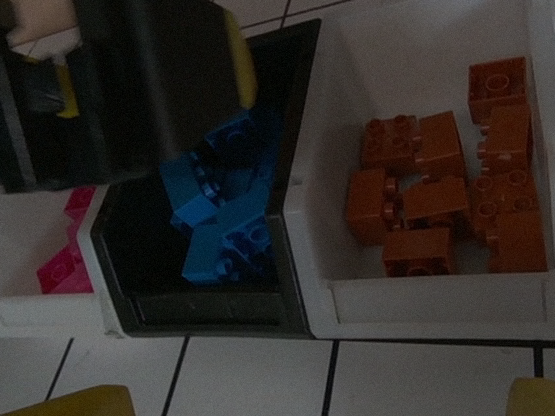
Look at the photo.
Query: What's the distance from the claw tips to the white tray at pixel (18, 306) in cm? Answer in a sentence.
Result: The separation between the fingertips and the white tray at pixel (18, 306) measures 30.5 cm.
